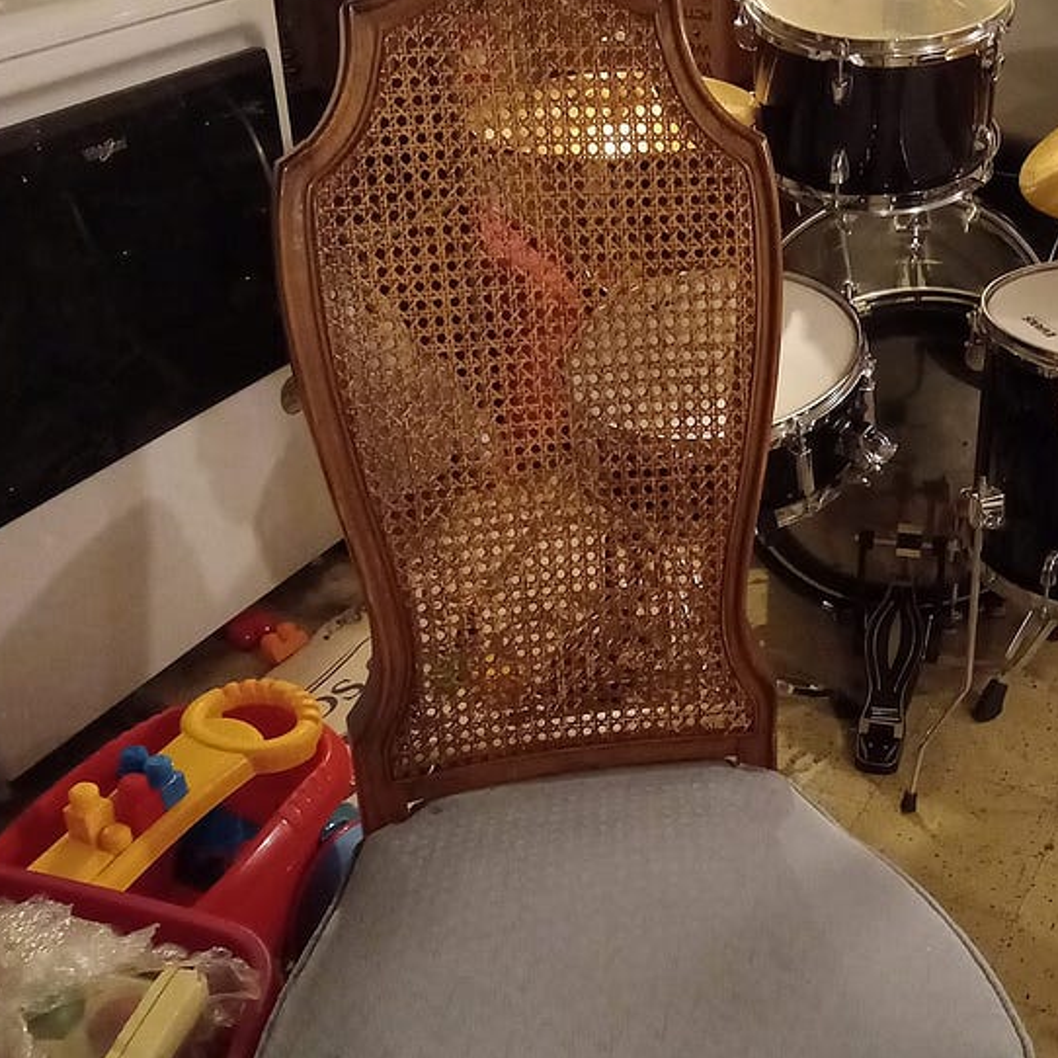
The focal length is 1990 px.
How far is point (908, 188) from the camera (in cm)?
232.5
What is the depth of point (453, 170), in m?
1.68
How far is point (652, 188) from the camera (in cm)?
172.0
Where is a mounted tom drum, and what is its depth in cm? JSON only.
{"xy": [879, 67], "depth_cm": 222.6}
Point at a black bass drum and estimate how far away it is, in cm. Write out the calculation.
Pixel: (908, 381)
Edge pixels: (854, 602), (934, 211)
Apparent size = sqrt((934 - 854)**2 + (602 - 211)**2) = 399 px
Physical size ~ 53.4 cm
Depth = focal length * physical size / apparent size = 1990 * 53.4 / 399 = 266.3 cm
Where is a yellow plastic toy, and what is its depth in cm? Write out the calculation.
Pixel: (202, 772)
Edge pixels: (38, 873), (311, 693)
Apparent size = sqrt((311 - 38)**2 + (873 - 693)**2) = 327 px
Physical size ~ 32.9 cm
Depth = focal length * physical size / apparent size = 1990 * 32.9 / 327 = 200.2 cm
